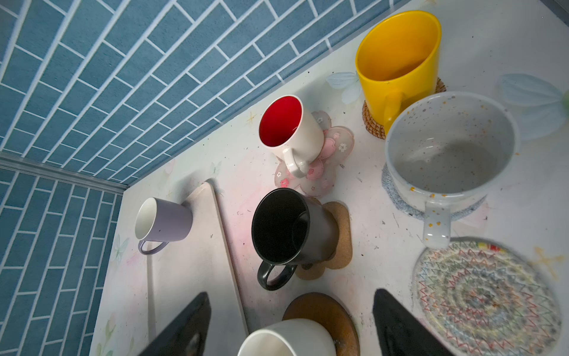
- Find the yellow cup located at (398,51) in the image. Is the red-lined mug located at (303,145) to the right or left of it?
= left
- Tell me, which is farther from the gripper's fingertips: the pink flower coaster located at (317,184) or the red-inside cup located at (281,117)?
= red-inside cup
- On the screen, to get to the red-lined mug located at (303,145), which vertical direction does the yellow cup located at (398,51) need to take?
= down
